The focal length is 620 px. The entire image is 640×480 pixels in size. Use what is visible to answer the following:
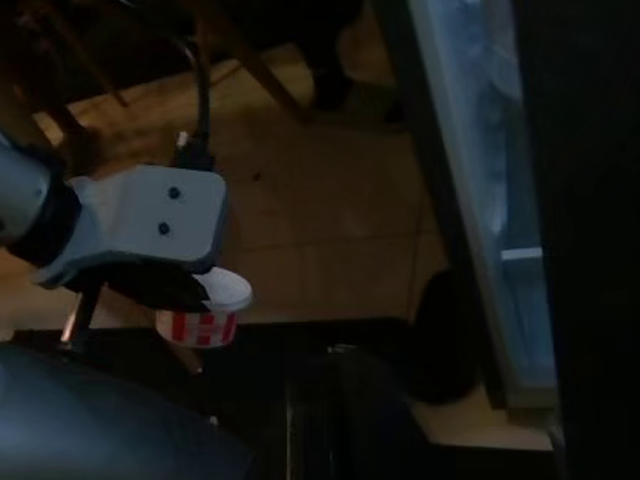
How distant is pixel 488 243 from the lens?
25.54 inches

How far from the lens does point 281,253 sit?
1.107 m

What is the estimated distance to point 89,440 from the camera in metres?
0.266

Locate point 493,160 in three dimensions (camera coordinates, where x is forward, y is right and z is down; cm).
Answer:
(62.9, 16.7, -7.7)

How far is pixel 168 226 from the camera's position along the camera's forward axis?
0.315 m

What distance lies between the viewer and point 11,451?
24.8 centimetres

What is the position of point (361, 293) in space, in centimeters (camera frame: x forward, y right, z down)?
(98.8, 6.3, 8.5)

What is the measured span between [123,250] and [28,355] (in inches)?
2.75

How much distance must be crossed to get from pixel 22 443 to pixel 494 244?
0.516m

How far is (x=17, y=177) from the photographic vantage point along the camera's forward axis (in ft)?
1.008

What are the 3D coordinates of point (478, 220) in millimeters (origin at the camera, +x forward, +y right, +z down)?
(622, 151, -18)

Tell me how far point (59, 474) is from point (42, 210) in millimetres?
135

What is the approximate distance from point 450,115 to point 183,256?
32.1 centimetres

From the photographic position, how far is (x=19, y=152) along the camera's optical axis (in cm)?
31.5

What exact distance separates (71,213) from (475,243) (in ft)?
1.398

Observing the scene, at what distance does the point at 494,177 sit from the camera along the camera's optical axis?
63.6 centimetres

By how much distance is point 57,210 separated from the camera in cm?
31.8
